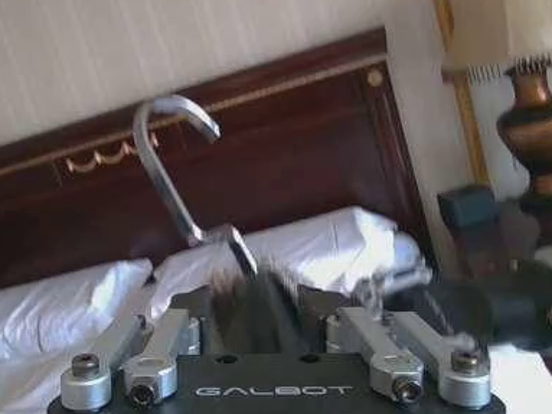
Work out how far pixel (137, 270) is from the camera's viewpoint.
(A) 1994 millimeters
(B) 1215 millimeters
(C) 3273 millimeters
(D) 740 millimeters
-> A
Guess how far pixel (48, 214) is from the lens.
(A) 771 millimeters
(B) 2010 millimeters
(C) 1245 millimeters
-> B
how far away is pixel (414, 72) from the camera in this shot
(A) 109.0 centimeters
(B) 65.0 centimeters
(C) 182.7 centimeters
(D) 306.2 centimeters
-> C
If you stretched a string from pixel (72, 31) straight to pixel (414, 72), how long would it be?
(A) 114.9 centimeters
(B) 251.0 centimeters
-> A
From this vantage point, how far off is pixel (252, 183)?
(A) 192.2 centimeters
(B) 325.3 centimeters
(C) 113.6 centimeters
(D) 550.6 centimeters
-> A
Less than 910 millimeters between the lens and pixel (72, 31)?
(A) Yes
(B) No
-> B
